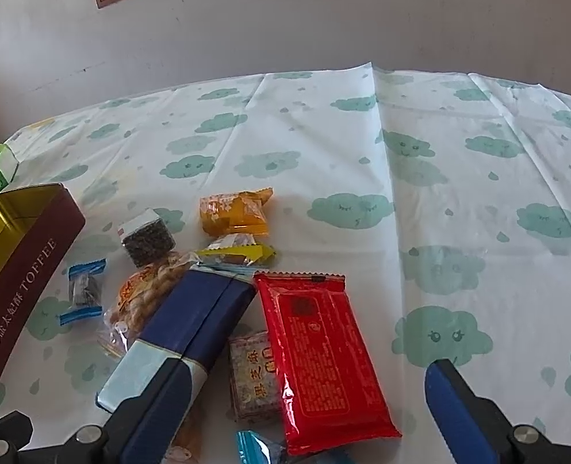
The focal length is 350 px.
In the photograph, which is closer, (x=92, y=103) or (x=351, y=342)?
(x=351, y=342)

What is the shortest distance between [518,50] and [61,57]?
6.042 ft

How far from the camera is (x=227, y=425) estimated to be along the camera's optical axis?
17.8cm

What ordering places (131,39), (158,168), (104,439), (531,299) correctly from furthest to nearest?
(131,39)
(158,168)
(531,299)
(104,439)

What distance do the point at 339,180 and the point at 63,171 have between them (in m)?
0.405

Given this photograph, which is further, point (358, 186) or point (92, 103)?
point (92, 103)

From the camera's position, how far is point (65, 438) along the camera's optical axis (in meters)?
0.175

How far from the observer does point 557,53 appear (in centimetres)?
85.8

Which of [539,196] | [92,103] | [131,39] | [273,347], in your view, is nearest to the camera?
[273,347]

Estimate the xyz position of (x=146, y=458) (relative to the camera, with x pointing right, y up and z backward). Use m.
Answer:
(-0.036, -0.055, -0.070)

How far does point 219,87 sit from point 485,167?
43.9 cm

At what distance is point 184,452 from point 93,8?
1561mm

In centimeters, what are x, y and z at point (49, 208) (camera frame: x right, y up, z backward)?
(-23.0, 2.8, -28.9)

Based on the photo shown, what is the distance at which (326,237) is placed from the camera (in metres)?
0.271

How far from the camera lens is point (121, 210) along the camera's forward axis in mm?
344

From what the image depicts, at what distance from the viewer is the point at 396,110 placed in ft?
1.335

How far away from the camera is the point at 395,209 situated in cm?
27.6

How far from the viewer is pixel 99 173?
417 mm

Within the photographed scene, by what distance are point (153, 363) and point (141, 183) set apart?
0.837ft

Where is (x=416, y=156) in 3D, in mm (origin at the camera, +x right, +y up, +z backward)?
(131, 79, -336)

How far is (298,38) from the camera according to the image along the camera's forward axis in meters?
1.083

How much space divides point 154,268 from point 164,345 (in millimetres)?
72

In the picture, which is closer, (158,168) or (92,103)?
(158,168)
